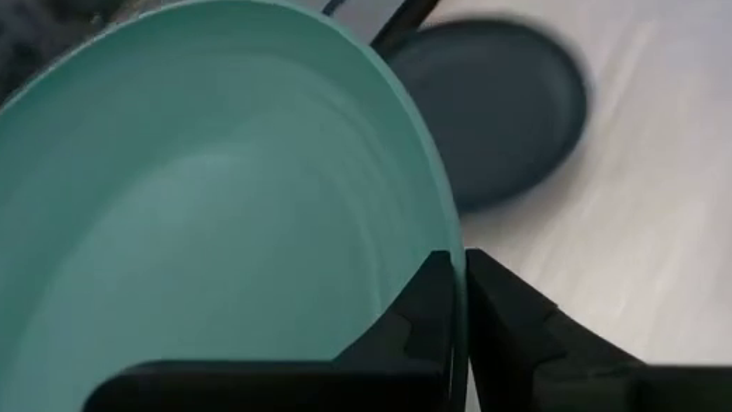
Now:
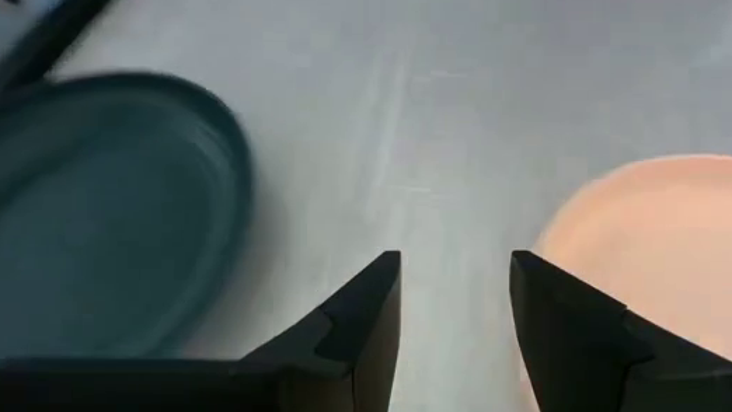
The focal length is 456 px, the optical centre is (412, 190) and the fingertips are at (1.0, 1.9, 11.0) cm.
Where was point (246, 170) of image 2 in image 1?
[582, 91]
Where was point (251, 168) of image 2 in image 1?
[584, 91]
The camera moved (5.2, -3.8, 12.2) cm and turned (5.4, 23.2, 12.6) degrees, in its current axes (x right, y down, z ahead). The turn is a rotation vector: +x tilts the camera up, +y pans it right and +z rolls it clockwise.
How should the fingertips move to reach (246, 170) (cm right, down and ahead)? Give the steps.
In image 1: (582, 91)
Lens distortion: small
Without the rotation = (582, 91) rotated by (-5.4, -23.2, -12.6) degrees = (371, 127)
Parallax in x = 371 − 246 = 125 px
Pixels from centre = 371 − 412 = -41 px
Depth = (focal length × move right − pixels from centre × move ahead) / parallax = (456 × 5.2 − (-41) × 12.2) / 125 = (2371.2 − (-500.2)) / 125 = 2871.4 / 125 = 23.0 cm
Right of the camera = (x − centre x) × depth / focal length = (246 − 412) × 23.0 / 456 = -8.4 cm
Down from the camera = (y − centre y) × depth / focal length = (170 − 190) × 23.0 / 456 = -1.0 cm
From the fingertips = (right, down, depth) − fingertips = (-8.4, -1.0, 23.0) − (1.0, 1.9, 11.0) = (-9.4, -2.9, 12.0) cm
Between the fingers? no
